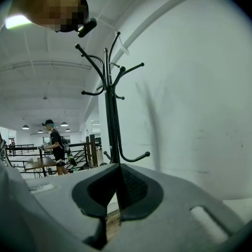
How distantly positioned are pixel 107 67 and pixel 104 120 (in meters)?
0.966

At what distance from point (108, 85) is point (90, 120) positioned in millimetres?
4660

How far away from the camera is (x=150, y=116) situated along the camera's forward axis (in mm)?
517

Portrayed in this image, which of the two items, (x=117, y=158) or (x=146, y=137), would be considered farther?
(x=146, y=137)

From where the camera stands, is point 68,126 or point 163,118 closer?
point 163,118

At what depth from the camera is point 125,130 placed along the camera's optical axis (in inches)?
29.67

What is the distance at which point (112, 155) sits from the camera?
29.4cm

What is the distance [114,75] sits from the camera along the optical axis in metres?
0.942

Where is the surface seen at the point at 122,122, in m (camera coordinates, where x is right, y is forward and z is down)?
(-0.039, 0.790, -0.040)

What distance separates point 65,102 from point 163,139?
4.976m

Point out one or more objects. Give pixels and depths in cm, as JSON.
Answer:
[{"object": "railing", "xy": [78, 145], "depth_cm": 209.1}, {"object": "rack", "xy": [109, 123], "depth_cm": 31.3}]

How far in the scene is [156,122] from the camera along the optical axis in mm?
479

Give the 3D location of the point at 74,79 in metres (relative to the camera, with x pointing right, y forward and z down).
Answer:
(-2.071, 2.334, -1.925)

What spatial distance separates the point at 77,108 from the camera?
13.876 ft

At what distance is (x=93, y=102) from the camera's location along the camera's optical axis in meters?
2.083

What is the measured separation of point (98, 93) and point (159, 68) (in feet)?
1.489

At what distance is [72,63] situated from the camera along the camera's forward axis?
5.193ft

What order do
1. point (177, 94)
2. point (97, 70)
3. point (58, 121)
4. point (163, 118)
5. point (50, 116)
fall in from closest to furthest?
point (97, 70) → point (177, 94) → point (163, 118) → point (50, 116) → point (58, 121)
